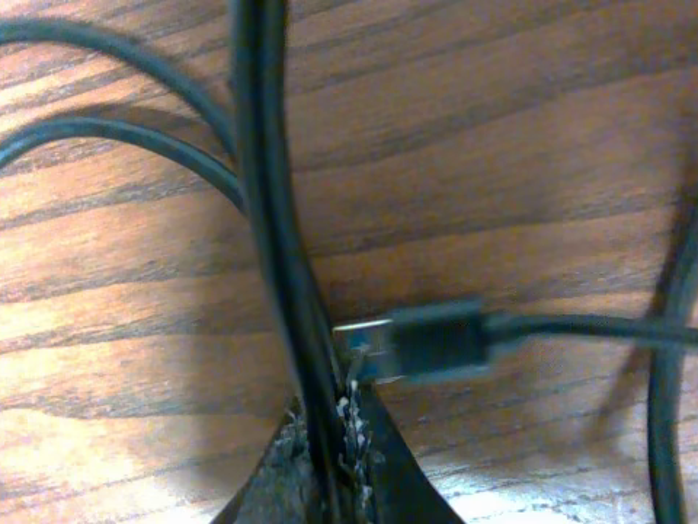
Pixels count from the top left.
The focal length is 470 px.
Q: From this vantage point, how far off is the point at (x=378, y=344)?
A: Roughly 9.5 cm.
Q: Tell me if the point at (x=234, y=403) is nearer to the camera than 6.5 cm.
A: No
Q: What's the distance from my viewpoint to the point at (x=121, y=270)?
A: Looks like 10.1 cm.
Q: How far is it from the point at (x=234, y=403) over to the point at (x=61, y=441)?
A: Straight line: 4.2 cm.
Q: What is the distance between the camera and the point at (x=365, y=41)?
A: Around 9.5 cm.
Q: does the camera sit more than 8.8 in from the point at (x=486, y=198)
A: No
